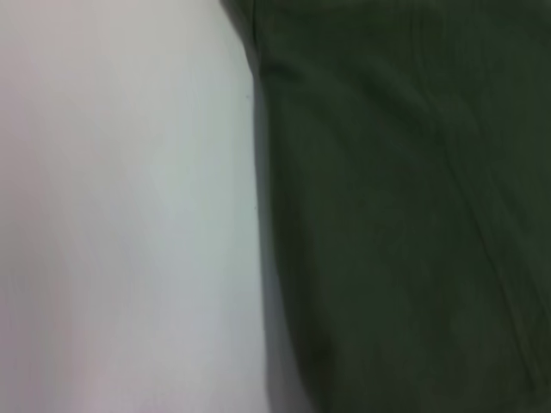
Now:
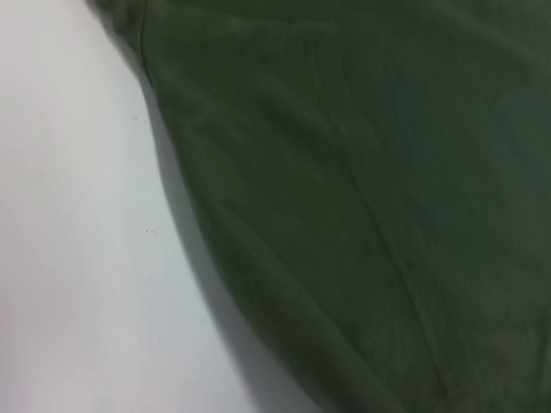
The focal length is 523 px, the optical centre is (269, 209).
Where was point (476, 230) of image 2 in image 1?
out of view
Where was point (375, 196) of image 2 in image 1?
[470, 181]
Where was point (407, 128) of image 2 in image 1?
[505, 115]
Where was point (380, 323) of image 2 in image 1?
[469, 311]
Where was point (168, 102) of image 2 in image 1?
[271, 69]
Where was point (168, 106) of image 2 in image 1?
[271, 72]
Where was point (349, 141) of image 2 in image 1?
[446, 122]
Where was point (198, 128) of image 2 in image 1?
[298, 97]
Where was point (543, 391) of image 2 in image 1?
out of view
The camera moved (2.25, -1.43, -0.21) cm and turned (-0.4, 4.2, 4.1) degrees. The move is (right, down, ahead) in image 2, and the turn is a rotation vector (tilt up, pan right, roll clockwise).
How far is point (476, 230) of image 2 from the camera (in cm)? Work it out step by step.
Match in image 1: out of view, so can't triangulate
Depth by eye: about 27.6 cm
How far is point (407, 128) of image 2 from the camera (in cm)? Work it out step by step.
Match in image 1: (505, 115)
Lens distortion: small
Without the rotation = (505, 115) rotated by (0.4, -4.2, -4.1) degrees = (453, 99)
Disparity in x = 453 - 407 = 46 px
Pixels from centre = 453 - 269 = 184 px
Depth = (focal length * move right - pixels from centre * move ahead) / disparity = (523 * 2.25 - 184 * (-0.21)) / 46 = (1176.75 - (-38.64)) / 46 = 1215.39 / 46 = 26.4 cm
